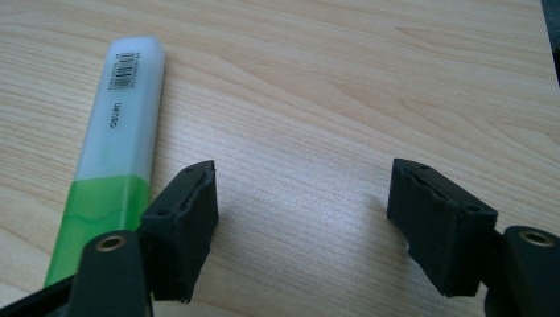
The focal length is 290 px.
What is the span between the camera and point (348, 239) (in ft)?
0.340

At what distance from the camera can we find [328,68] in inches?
5.83

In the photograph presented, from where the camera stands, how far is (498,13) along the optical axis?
173mm

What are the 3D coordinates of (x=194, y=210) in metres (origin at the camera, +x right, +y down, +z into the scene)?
(-0.021, 0.013, 0.071)

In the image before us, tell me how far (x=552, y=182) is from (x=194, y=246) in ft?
0.460

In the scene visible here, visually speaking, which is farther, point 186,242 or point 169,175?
point 169,175

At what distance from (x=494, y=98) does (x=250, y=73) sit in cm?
12.1

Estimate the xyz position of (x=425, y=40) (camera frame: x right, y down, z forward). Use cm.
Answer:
(8.2, -6.6, 16.1)

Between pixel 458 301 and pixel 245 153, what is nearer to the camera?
pixel 458 301

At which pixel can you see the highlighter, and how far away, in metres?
(112, 159), 0.104 metres

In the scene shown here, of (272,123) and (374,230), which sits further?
(272,123)

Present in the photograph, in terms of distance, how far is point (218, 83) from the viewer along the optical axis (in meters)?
0.142

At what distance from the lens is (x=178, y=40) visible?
6.25 inches

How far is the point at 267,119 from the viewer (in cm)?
13.1

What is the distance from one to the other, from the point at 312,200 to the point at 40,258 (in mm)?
98

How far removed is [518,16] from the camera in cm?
17.2

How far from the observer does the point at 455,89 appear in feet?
0.466

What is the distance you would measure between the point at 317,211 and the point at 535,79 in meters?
0.136
